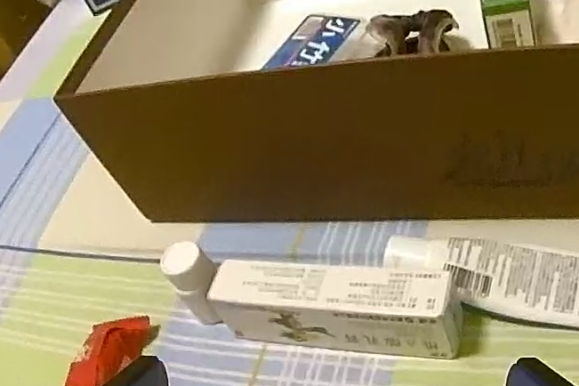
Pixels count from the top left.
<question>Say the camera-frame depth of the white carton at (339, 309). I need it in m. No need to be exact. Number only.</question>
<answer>0.31</answer>
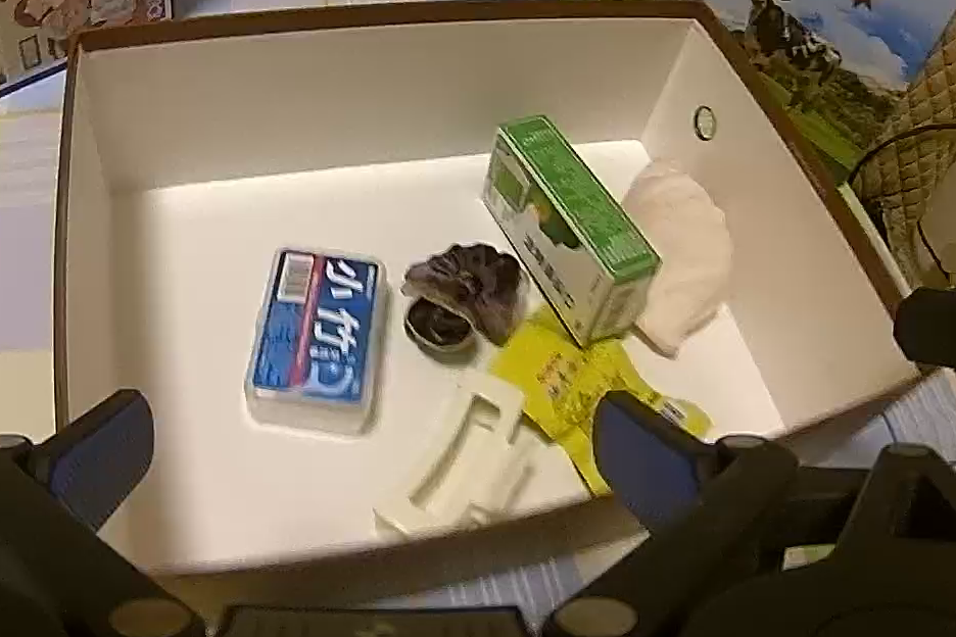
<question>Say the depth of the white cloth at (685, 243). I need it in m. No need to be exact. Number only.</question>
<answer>0.38</answer>
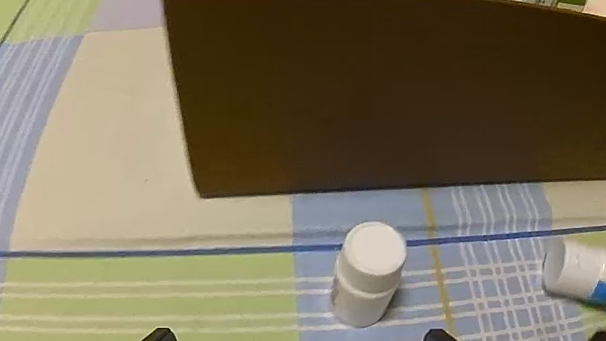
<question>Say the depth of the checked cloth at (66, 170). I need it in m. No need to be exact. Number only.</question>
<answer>0.24</answer>
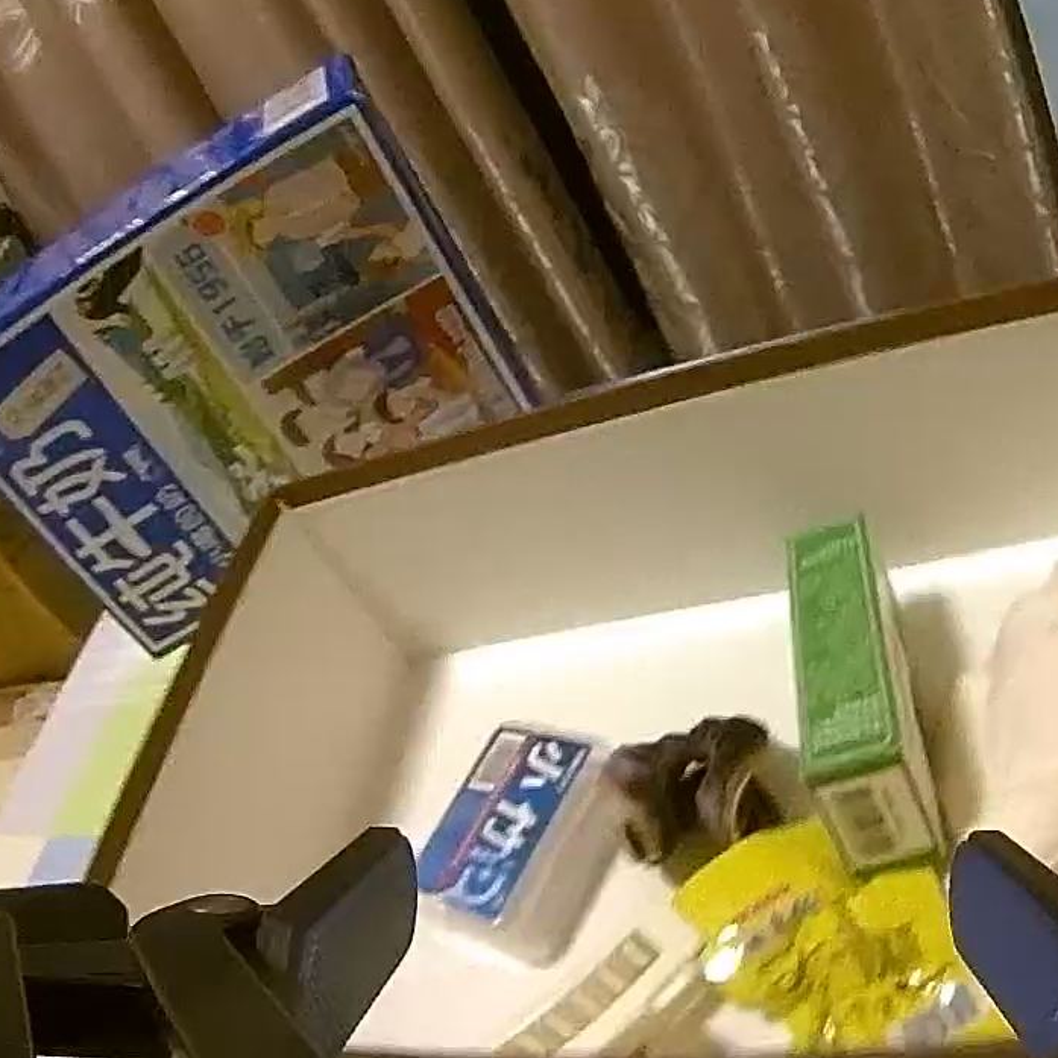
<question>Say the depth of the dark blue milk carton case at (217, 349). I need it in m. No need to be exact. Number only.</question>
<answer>0.53</answer>
